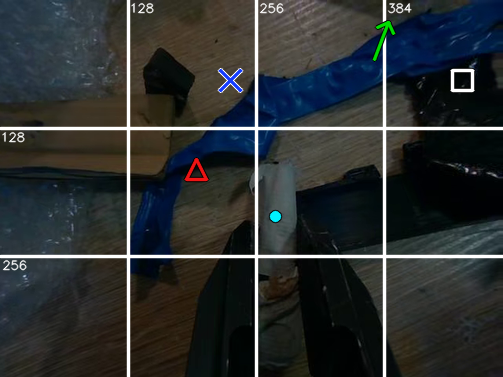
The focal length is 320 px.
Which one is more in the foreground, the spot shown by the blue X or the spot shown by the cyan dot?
It's the spot shown by the cyan dot.
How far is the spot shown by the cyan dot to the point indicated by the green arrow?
It comes to 10.2 cm.
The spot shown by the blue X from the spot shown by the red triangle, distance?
About 4.4 cm, straight-line.
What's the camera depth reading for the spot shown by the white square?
It's about 12.5 cm away.
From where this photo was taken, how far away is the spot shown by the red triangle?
Estimated at 13.9 cm.
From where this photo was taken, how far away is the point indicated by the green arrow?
The point indicated by the green arrow sits about 14.0 cm away.
